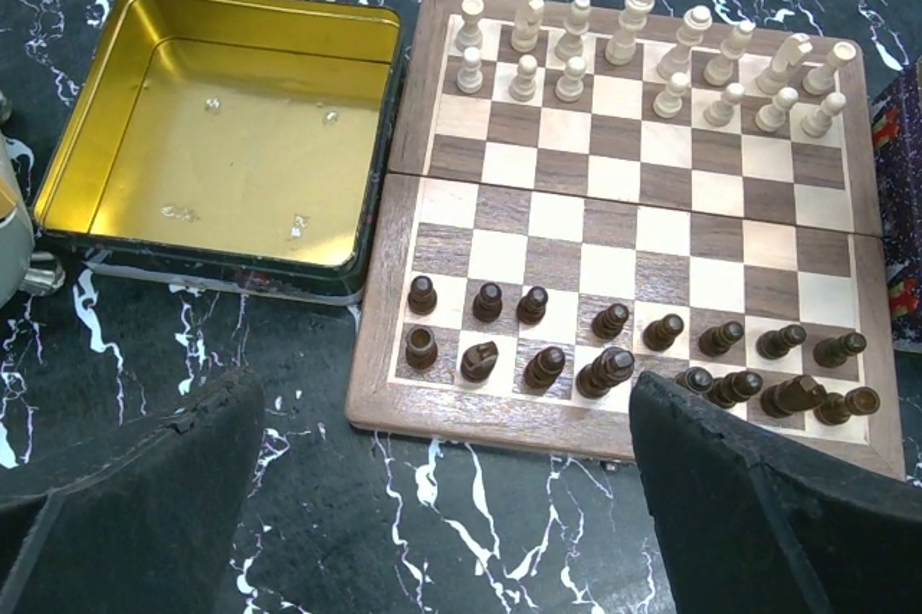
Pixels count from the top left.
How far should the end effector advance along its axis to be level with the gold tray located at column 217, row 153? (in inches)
9.4in
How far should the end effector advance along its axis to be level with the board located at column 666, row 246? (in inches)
6.6in
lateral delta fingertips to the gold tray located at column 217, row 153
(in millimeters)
Left: 145mm
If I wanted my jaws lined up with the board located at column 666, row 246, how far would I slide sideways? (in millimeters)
Right: 121mm
